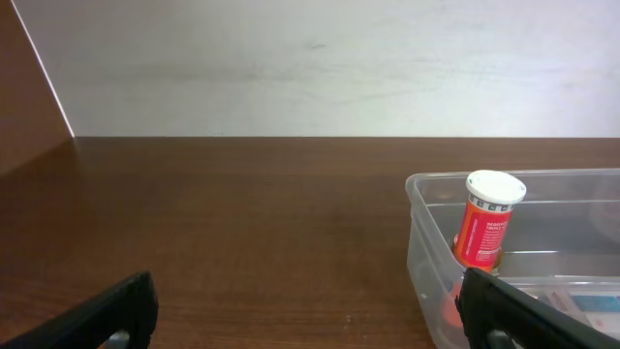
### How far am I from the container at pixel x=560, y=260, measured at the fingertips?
~35.7 cm

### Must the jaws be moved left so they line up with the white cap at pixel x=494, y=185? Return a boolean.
false

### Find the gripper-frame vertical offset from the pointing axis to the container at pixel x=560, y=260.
15.3 cm down

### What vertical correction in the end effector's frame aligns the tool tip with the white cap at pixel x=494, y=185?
2.3 cm down

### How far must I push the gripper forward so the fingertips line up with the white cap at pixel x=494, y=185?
~10.9 cm

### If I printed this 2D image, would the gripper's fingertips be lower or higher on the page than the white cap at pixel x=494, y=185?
lower

